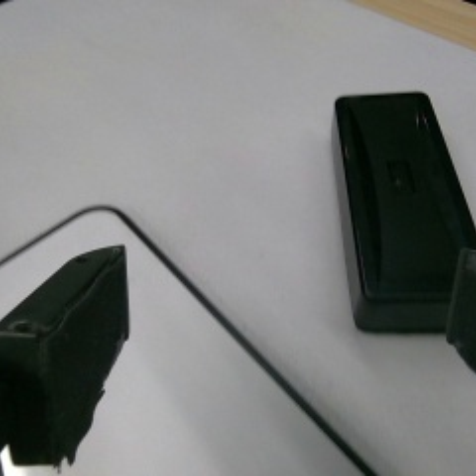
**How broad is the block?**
Around 5.1 centimetres across.

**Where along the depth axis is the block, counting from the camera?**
That's 18.2 centimetres.

